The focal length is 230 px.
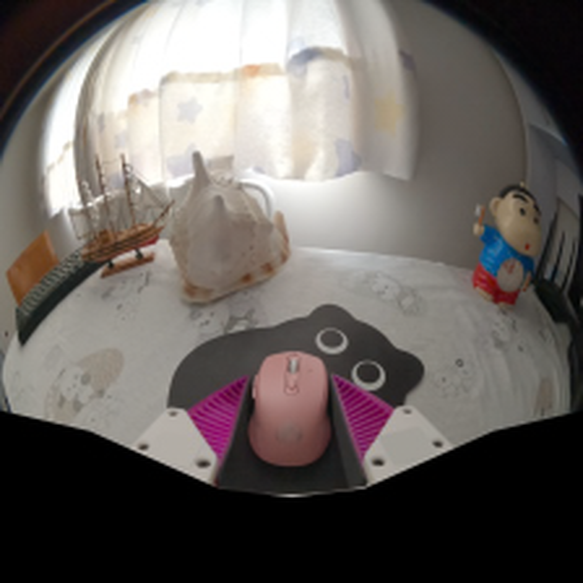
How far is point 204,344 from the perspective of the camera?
0.240 meters

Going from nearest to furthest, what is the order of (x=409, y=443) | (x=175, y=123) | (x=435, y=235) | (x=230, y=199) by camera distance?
(x=409, y=443), (x=230, y=199), (x=175, y=123), (x=435, y=235)

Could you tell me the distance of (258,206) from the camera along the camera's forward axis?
0.326m

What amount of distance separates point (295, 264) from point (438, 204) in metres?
0.490

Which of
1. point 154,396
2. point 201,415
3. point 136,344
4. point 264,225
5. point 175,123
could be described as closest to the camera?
point 201,415

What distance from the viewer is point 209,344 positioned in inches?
9.48

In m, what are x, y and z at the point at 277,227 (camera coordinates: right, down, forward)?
(-0.027, -0.115, 0.409)

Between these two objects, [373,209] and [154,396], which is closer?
[154,396]

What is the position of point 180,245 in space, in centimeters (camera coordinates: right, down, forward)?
(-15.8, -6.3, 29.4)

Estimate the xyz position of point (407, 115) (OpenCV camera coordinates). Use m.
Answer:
(0.253, -0.383, 0.331)

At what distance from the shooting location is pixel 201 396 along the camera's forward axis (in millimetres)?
189

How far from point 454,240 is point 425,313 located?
47.4 cm

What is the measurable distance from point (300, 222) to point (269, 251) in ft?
1.067

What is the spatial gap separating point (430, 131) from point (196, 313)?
0.694 m

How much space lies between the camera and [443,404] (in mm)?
173

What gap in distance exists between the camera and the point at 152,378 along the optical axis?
7.77 inches

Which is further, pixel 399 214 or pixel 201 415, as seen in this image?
pixel 399 214

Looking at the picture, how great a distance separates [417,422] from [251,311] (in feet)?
0.777

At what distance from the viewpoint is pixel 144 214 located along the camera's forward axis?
345mm

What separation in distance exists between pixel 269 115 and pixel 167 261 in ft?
1.258

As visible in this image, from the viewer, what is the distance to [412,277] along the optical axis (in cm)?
34.9

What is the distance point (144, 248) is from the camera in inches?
16.53

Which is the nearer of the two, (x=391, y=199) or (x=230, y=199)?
(x=230, y=199)
